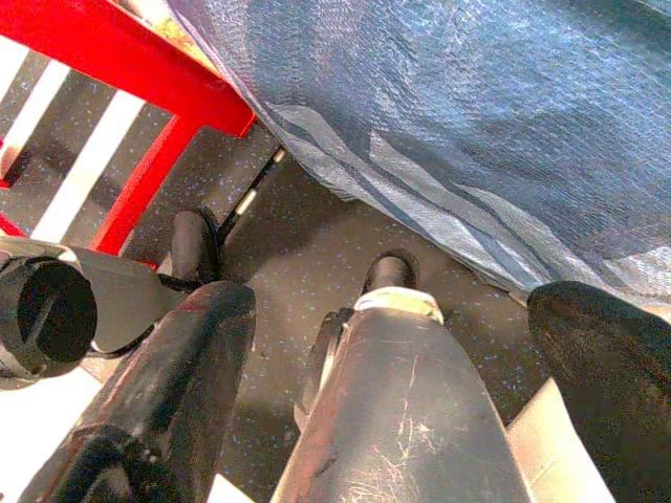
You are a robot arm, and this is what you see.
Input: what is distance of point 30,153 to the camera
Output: 66.6 centimeters
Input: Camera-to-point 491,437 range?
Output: 12.3 centimeters
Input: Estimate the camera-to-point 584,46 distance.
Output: 10.5 centimeters
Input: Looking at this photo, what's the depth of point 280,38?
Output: 19.1 centimeters
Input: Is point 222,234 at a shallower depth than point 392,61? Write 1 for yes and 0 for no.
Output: 0
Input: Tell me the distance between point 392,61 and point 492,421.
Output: 12.5 centimeters
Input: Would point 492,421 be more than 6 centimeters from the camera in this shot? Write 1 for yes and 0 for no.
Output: 1
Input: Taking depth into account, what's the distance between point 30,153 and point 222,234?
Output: 34.0 centimeters
